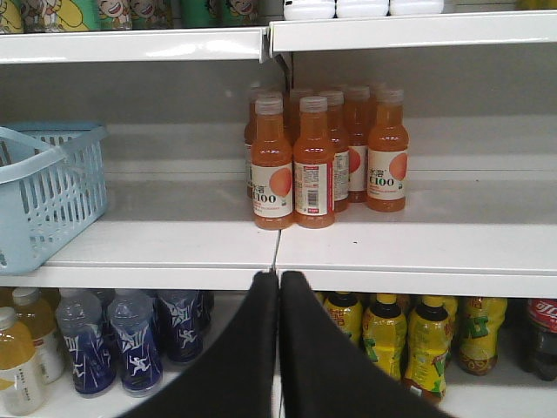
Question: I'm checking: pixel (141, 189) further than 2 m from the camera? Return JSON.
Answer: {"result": false}

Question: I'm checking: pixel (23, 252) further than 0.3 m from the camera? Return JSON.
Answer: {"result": true}

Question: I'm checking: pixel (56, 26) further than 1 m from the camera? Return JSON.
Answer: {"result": false}

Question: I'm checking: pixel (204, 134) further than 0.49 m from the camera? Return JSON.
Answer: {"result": true}

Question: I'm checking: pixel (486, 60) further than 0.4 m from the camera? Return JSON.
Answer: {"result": true}

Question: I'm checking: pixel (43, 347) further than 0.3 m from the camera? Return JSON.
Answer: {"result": true}

